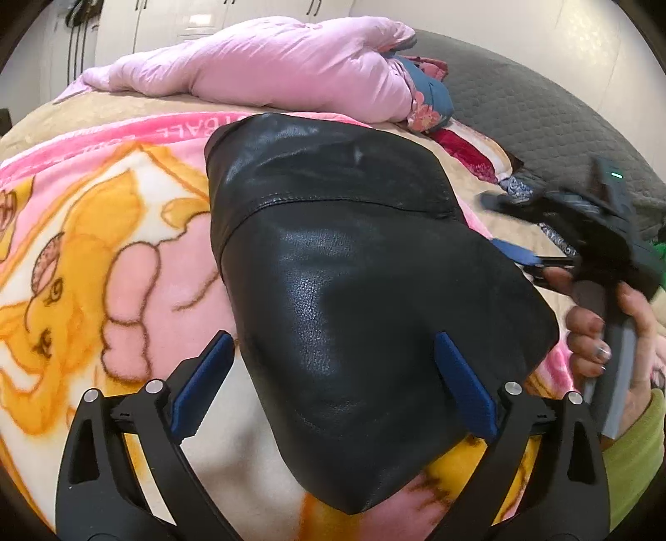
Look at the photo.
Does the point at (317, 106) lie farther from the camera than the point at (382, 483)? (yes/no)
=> Yes
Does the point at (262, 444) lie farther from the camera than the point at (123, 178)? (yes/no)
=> No
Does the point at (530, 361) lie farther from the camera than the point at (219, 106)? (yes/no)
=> No
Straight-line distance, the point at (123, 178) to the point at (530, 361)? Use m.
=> 0.462 m
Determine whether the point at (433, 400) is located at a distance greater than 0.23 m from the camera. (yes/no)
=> No
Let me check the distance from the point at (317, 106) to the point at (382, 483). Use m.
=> 0.733 m
